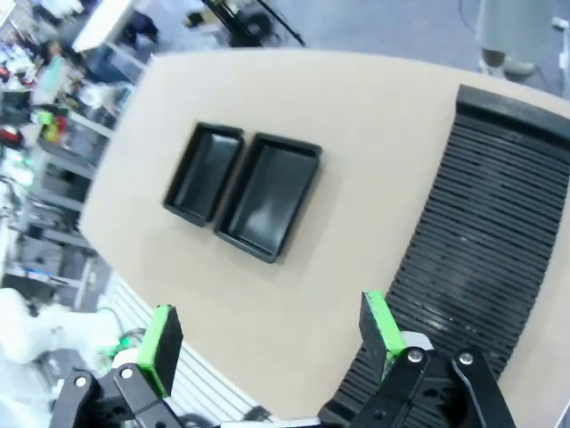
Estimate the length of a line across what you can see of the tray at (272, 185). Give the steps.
True span ≈ 18.7 cm
Edges: (244, 249), (291, 140)
Span in the image = √((291 − 244)² + (249 − 140)²) = 119 px
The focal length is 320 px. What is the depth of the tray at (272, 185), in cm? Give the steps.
Distance = focal length × true span ÷ span in the image = 320 × 18.7 ÷ 119 = 50.3 cm
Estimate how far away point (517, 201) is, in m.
0.321
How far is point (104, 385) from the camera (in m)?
0.086
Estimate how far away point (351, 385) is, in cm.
37.0
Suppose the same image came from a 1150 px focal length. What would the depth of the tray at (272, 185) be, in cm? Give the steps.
Distance = focal length × true span ÷ span in the image = 1150 × 18.7 ÷ 119 = 180.7 cm
